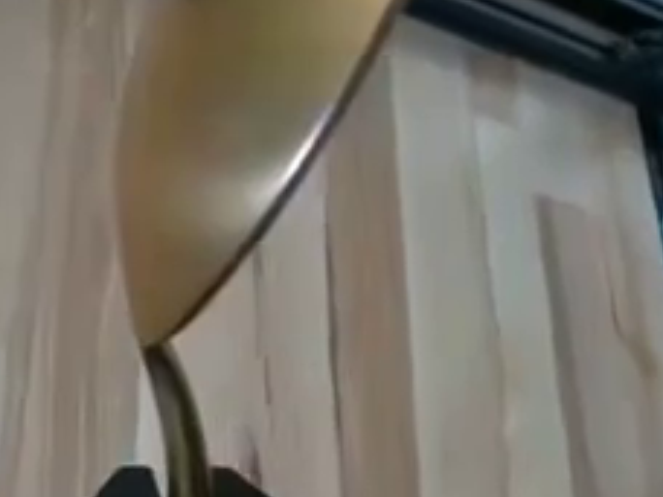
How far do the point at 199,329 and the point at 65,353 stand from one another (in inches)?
2.47

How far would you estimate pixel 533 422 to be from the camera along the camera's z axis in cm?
48.0

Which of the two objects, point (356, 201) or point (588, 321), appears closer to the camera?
point (356, 201)

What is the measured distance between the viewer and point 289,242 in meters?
0.443

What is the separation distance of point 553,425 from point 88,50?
285 mm

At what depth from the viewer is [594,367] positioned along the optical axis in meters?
0.525

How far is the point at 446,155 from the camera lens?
21.03 inches

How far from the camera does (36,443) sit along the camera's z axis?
0.327 metres

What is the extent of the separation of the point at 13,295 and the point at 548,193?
0.327 meters

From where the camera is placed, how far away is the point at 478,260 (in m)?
0.512

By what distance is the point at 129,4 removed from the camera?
1.481ft

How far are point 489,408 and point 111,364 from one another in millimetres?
194

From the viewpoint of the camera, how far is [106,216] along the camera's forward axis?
0.390 m

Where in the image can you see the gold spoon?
(260, 100)

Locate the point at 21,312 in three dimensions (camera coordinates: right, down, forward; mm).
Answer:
(-118, 24, 347)

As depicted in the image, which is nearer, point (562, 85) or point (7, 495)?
point (7, 495)

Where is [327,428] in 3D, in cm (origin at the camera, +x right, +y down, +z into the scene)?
(-0.3, 7.7, 40.8)
